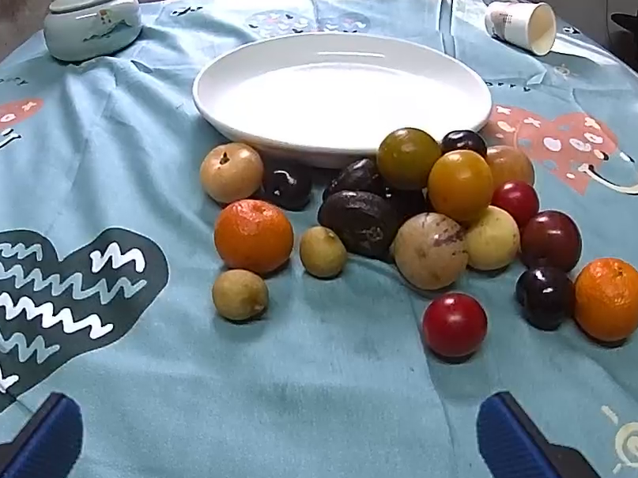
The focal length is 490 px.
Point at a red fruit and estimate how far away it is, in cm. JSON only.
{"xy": [454, 325], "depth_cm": 21.7}
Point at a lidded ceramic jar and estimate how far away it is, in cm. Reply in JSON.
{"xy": [92, 20], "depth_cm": 52.8}
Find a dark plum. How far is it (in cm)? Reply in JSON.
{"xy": [545, 296], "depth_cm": 22.8}
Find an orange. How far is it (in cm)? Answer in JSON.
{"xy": [609, 299], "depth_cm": 21.0}
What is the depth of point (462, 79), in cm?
40.8
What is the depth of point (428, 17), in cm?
62.2
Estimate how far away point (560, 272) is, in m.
0.234
